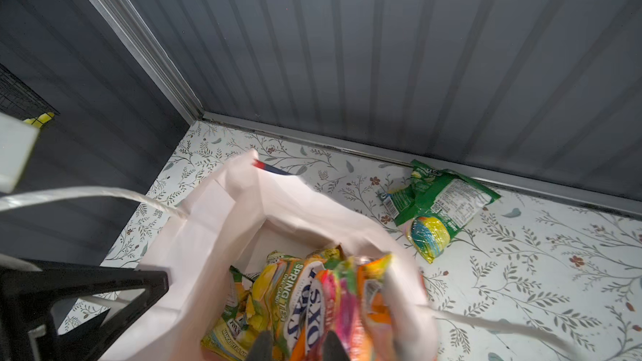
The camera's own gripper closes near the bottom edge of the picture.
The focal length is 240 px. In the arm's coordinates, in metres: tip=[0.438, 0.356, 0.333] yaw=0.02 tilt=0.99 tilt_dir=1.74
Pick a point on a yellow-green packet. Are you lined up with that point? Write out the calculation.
Yellow-green packet: pixel (275, 290)
Spot straight below the gripper: (347, 351)
Error right in the picture: about -0.076 m
Error up in the picture: about 0.061 m
Picture right, in the arm's axes = (cos(yaw), sin(yaw)) = (cos(0.02), sin(0.02)) = (1.000, 0.020)
Picture up, in the arm's axes = (-sin(yaw), cos(yaw)) = (-0.020, 1.000)
Move = error right * picture right + error up * picture up = -0.076 * (1.000, 0.020) + 0.061 * (-0.020, 1.000) = (-0.077, 0.059) m
Goal = tip + move = (0.438, 0.356) + (-0.077, 0.059) = (0.361, 0.415) m
Length of the move = sqrt((-0.077)^2 + 0.059^2) = 0.097 m
Lined up (within 0.02 m)? 0.097 >= 0.02, so no
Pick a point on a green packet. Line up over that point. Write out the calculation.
Green packet: pixel (440, 201)
Spot straight below the gripper: (347, 351)
Error right in the picture: about 0.160 m
Error up in the picture: about 0.187 m
Picture right, in the arm's axes = (cos(yaw), sin(yaw)) = (cos(0.02), sin(0.02)) = (1.000, 0.020)
Picture up, in the arm's axes = (-sin(yaw), cos(yaw)) = (-0.020, 1.000)
Move = error right * picture right + error up * picture up = 0.160 * (1.000, 0.020) + 0.187 * (-0.020, 1.000) = (0.156, 0.190) m
Goal = tip + move = (0.438, 0.356) + (0.156, 0.190) = (0.594, 0.546) m
Length of the move = sqrt(0.156^2 + 0.190^2) = 0.246 m
Lined up already (within 0.02 m)? 0.246 >= 0.02, so no
